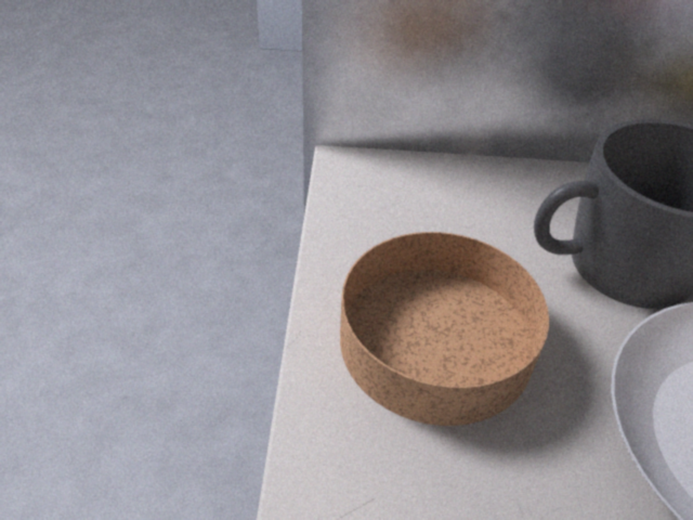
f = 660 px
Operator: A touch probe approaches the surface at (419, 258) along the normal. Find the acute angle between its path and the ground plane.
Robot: About 0°.
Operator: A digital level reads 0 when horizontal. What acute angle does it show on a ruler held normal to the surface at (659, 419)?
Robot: About 90°.
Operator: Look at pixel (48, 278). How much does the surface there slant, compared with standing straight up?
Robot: About 90°.
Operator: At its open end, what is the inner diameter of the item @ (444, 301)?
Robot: About 115 mm.
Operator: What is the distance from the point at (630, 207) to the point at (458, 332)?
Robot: About 122 mm.
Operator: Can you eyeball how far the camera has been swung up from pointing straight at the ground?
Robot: About 45°.
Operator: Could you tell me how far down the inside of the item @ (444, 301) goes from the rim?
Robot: About 33 mm.
